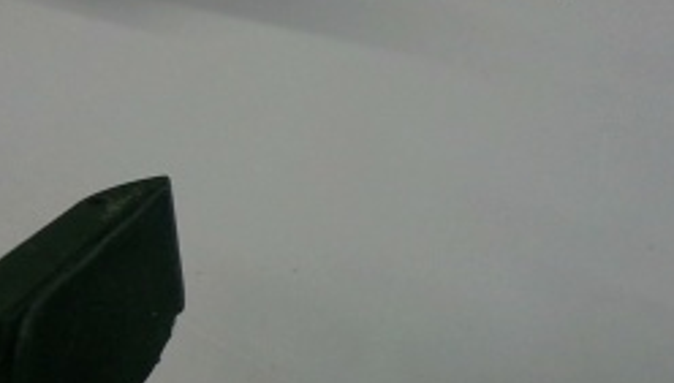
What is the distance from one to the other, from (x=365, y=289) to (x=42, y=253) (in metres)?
0.118

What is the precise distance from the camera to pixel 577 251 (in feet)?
0.569

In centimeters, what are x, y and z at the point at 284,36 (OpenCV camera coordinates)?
(-2.4, -7.2, 27.7)

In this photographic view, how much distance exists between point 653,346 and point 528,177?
0.068 meters

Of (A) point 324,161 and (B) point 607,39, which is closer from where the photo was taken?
(A) point 324,161

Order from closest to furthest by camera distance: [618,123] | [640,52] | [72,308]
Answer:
[72,308] < [618,123] < [640,52]

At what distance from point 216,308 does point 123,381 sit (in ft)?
0.350

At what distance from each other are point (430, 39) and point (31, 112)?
0.173m

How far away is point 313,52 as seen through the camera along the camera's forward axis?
0.265 metres

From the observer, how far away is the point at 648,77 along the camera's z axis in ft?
0.722

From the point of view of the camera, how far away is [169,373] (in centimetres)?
17.0

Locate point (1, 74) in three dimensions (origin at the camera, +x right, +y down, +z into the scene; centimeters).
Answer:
(-15.2, -5.4, 28.8)

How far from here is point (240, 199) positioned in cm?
21.1

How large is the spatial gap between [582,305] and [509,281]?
0.022 meters

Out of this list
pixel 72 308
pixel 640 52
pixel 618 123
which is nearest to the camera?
pixel 72 308

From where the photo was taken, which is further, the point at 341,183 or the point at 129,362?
the point at 341,183

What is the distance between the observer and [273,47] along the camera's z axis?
27.3 cm

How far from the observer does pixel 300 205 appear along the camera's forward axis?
0.204 meters

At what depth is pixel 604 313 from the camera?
15.9cm

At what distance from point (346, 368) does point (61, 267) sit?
0.352 ft

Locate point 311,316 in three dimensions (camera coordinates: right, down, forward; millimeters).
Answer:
(-7, 36, 175)

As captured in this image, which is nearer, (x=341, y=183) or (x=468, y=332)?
(x=468, y=332)

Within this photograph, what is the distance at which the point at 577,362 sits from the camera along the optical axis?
151 millimetres
